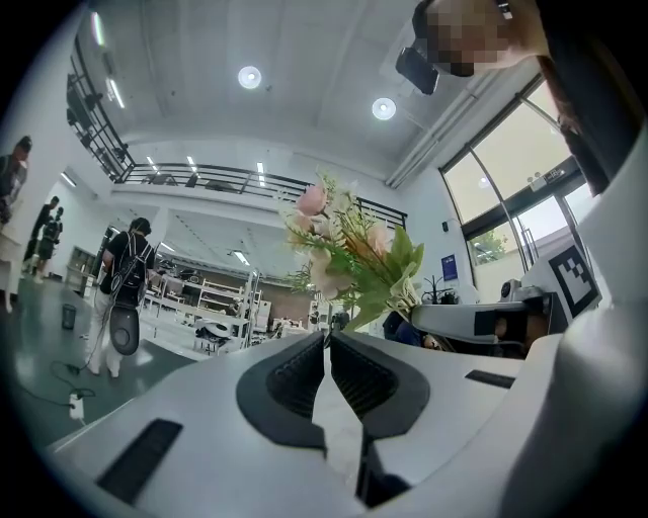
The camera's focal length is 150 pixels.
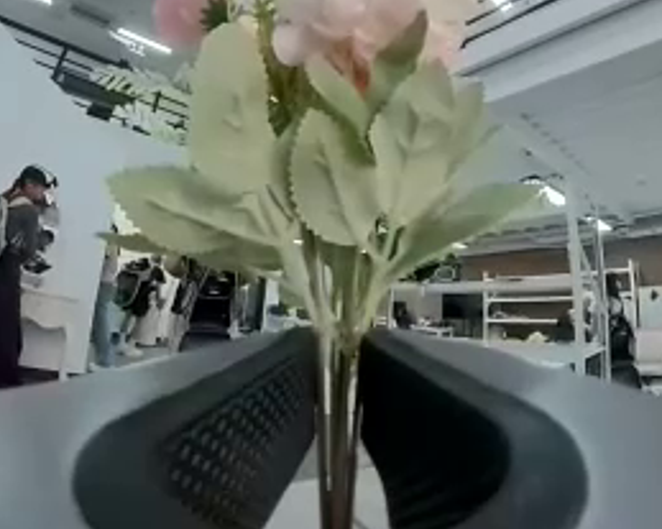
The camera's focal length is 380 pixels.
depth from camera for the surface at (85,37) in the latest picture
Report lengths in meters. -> ~6.76 metres
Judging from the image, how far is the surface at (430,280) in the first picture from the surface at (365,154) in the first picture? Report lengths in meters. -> ~3.80 metres
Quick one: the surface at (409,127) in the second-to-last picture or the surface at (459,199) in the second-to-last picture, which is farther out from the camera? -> The surface at (409,127) in the second-to-last picture
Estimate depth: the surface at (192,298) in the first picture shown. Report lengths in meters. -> ~5.99 metres
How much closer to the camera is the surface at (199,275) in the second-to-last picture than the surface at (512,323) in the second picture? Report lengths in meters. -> 5.26 metres
